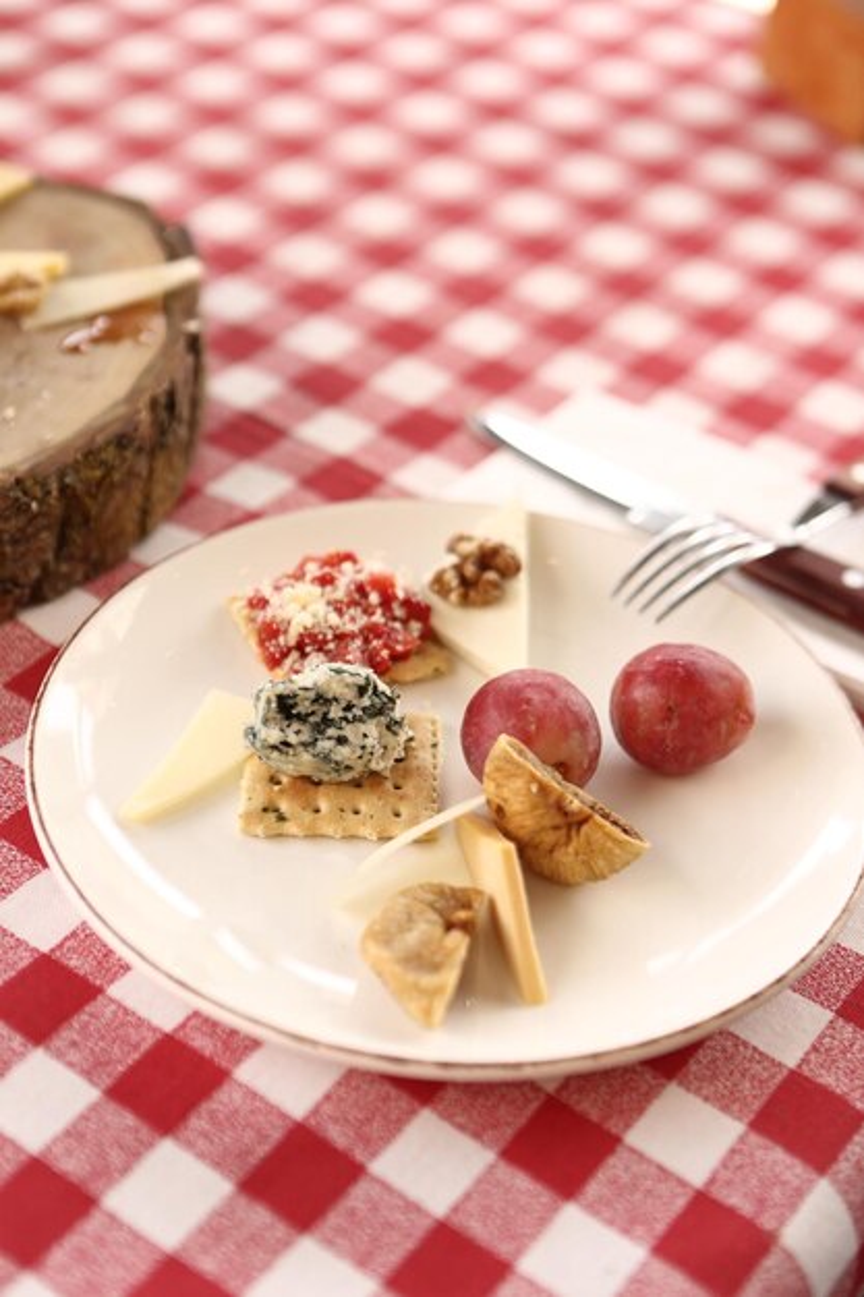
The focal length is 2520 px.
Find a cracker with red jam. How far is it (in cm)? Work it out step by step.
Location: (340, 620)
Endpoints: (228, 601), (446, 649)
Span in the image = √((446 − 228)² + (649 − 601)²) = 223 px
True span ≈ 6.0 cm
Depth = focal length × true span / span in the image = 2520 × 6.0 / 223 = 67.8 cm
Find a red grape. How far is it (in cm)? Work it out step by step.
Location: (680, 707)
Endpoints: (610, 711), (753, 703)
Span in the image = √((753 − 610)² + (711 − 703)²) = 143 px
True span ≈ 3.6 cm
Depth = focal length × true span / span in the image = 2520 × 3.6 / 143 = 63.4 cm
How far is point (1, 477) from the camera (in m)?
0.698
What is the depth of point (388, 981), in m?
0.575
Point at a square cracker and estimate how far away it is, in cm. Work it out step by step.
Location: (347, 798)
Endpoints: (239, 817), (438, 777)
Span in the image = √((438 − 239)² + (817 − 777)²) = 203 px
True span ≈ 5.1 cm
Depth = focal length × true span / span in the image = 2520 × 5.1 / 203 = 63.3 cm
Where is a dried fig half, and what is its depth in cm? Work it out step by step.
Location: (554, 819)
Endpoints: (485, 763), (620, 869)
Span in the image = √((620 − 485)² + (869 − 763)²) = 172 px
True span ≈ 4.1 cm
Depth = focal length × true span / span in the image = 2520 × 4.1 / 172 = 60.1 cm
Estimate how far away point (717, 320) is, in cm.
89.6
